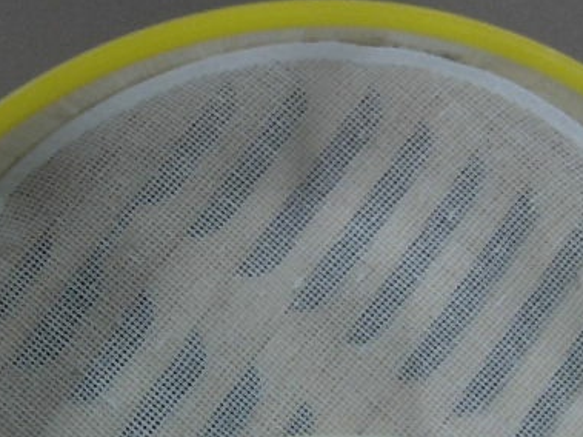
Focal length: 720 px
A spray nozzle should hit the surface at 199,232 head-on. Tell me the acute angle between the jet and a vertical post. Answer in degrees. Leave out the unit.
3
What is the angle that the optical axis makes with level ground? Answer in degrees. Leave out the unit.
87
